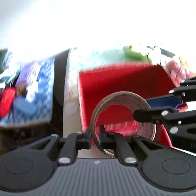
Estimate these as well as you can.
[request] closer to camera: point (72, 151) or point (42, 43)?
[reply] point (72, 151)
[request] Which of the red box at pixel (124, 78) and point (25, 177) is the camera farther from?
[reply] the red box at pixel (124, 78)
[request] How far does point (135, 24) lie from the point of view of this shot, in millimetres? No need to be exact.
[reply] 587 mm
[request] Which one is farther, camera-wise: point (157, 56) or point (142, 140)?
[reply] point (157, 56)
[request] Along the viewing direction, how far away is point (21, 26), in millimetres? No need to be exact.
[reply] 454 mm
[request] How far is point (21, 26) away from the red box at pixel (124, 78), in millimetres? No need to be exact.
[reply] 672 mm
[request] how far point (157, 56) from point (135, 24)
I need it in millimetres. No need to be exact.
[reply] 272 mm
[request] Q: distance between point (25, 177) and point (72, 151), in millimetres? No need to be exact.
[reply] 37 mm
